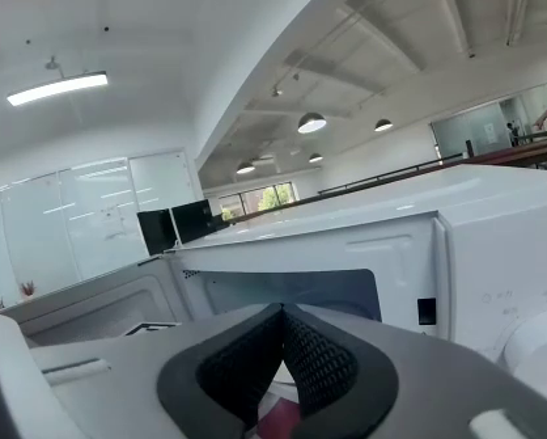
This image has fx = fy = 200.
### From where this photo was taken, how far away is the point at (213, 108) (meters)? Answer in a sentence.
The z-distance from the camera to the point at (213, 108) is 2.13 m.

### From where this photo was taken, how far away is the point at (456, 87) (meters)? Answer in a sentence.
Along the camera's viewing axis, the point at (456, 87) is 2.75 m out.

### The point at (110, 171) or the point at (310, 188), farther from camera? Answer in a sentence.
Out of the point at (110, 171) and the point at (310, 188), the one further from the camera is the point at (310, 188).

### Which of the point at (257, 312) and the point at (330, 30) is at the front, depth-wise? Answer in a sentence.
Comparing the point at (257, 312) and the point at (330, 30), the smaller distance from the camera belongs to the point at (257, 312).

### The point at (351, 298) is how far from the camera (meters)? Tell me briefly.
The depth at the point at (351, 298) is 0.37 m.

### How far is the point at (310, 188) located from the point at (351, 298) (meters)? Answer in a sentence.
The real-world distance between the point at (310, 188) and the point at (351, 298) is approximately 4.95 m.

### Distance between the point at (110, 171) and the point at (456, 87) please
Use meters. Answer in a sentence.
The straight-line distance between the point at (110, 171) and the point at (456, 87) is 6.79 m.

